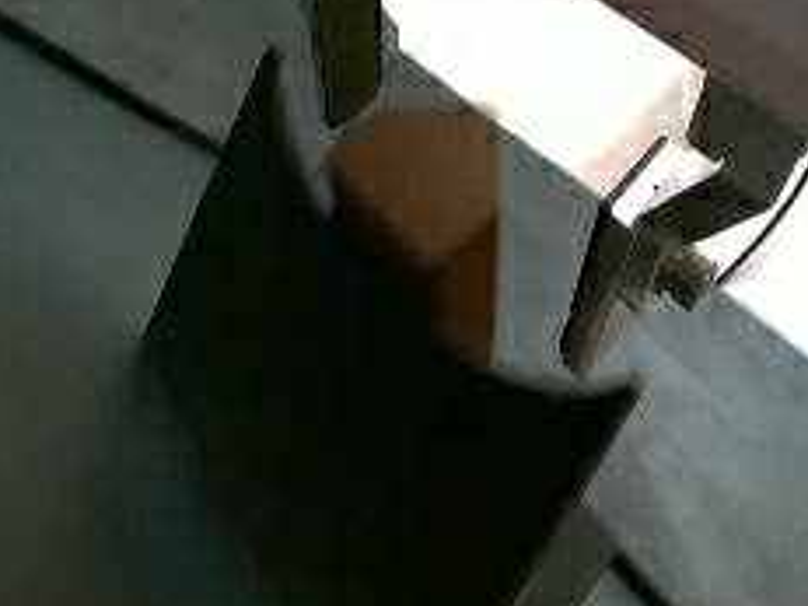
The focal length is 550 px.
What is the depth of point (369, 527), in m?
0.114
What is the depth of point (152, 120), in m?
0.348
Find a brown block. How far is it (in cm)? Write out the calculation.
Position in the image: (417, 190)
Endpoints: (355, 236), (494, 236)
Apparent size = 494 - 355 = 139 px
Actual size ≈ 3.2 cm
Distance = focal length * actual size / apparent size = 550 * 3.2 / 139 = 12.7 cm
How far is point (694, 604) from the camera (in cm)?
28.1
